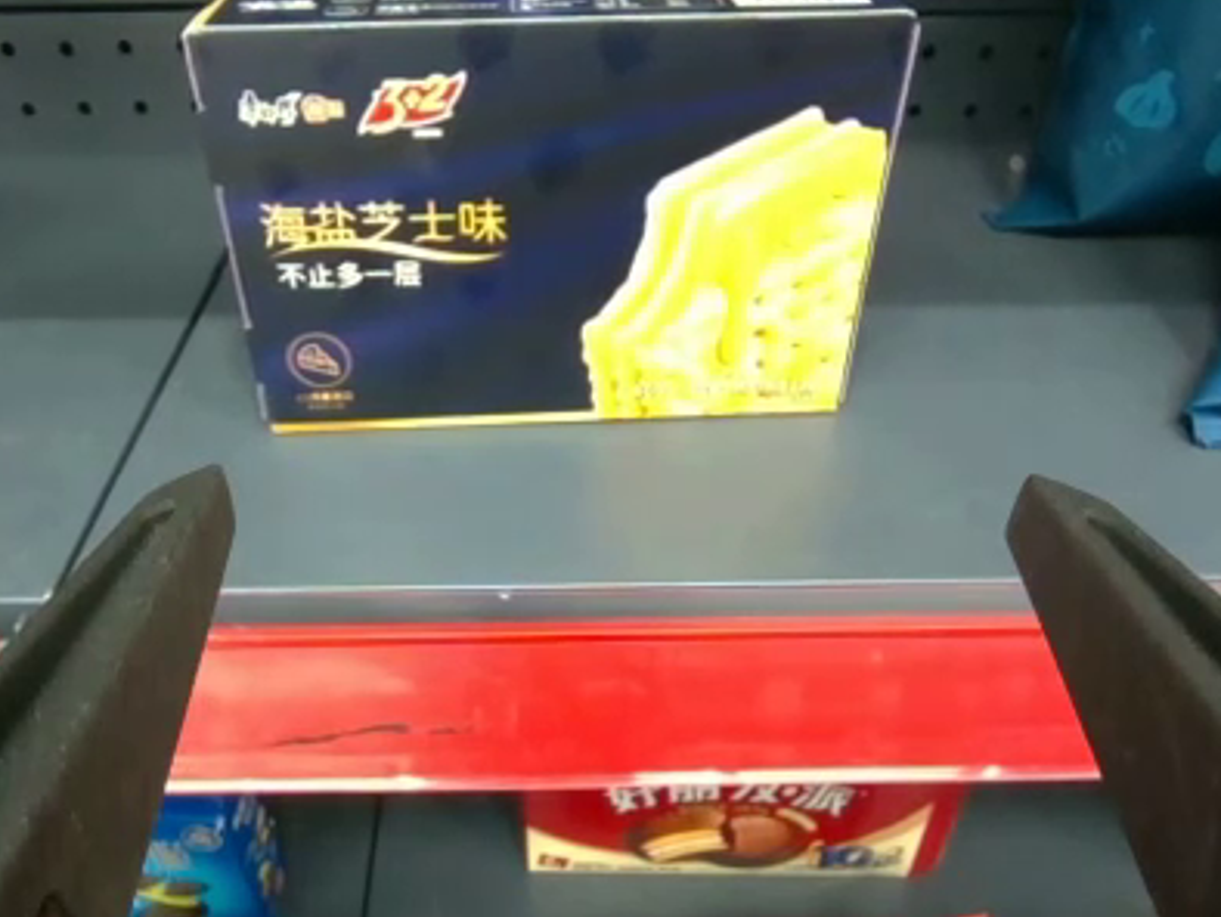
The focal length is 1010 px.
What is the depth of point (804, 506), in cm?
28.1
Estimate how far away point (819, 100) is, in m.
0.269
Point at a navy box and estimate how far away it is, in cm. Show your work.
Pixel: (562, 212)
Edge pixels: (221, 214), (884, 191)
Size in pixels = √((884 − 221)² + (214 − 191)²) = 663 px
Physical size ≈ 18.5 cm
Distance = focal length × physical size ÷ size in pixels = 1010 × 18.5 ÷ 663 = 28.2 cm
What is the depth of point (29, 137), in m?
0.496
